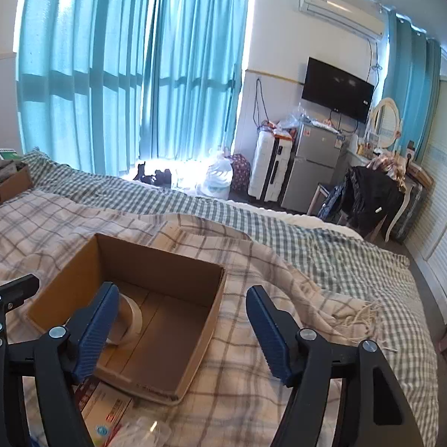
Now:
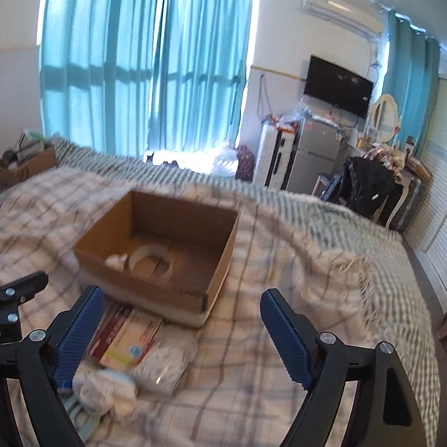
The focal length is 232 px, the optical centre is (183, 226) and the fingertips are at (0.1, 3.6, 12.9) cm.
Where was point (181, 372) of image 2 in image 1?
out of view
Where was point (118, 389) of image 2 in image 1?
out of view
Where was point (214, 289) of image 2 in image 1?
[195, 364]
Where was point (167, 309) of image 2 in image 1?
[134, 393]
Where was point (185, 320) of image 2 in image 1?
[157, 401]
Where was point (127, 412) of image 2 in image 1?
out of view
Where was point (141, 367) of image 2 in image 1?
out of view
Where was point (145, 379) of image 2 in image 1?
out of view
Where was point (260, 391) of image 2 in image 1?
out of view
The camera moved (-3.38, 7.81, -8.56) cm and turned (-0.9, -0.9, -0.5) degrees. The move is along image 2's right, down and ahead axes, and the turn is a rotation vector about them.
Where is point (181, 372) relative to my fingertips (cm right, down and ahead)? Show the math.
Match in image 1: out of view, so can't triangulate
Depth ≈ 24.9 cm
Right of the camera ≈ -0.2 cm
Down from the camera ≈ 18.3 cm
Offset = (right, down, depth) − fingertips = (-0.2, 18.3, 24.9) − (0.1, 3.6, 12.9) = (-0.3, 14.7, 12.0) cm
Would closing now pinch that exact spot? no
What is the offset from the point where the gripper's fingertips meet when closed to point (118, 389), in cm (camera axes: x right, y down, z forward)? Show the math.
Match in image 1: out of view, so can't triangulate
Depth ≈ 18.9 cm
Right of the camera ≈ -6.7 cm
Down from the camera ≈ 16.8 cm
Offset = (right, down, depth) − fingertips = (-6.7, 16.8, 18.9) − (0.1, 3.6, 12.9) = (-6.8, 13.2, 6.0) cm
Would closing now pinch that exact spot? no
